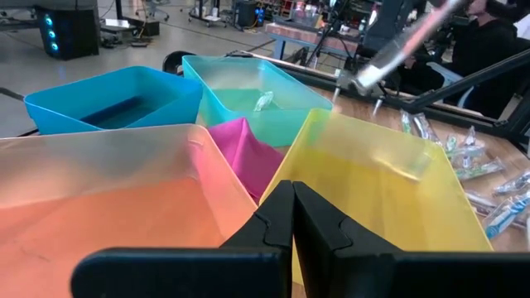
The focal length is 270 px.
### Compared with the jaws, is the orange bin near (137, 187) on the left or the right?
Left!

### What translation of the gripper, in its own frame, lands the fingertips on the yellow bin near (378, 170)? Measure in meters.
Go 0.181 m right, 0.133 m down and 0.327 m forward.

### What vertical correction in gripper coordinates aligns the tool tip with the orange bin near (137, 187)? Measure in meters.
For the arm to point straight at the orange bin near (137, 187), its up/down shift in the gripper's own frame is 0.097 m down.

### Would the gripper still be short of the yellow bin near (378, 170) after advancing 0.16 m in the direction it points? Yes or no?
yes

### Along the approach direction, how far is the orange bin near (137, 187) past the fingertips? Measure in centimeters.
Roughly 19.3 cm.

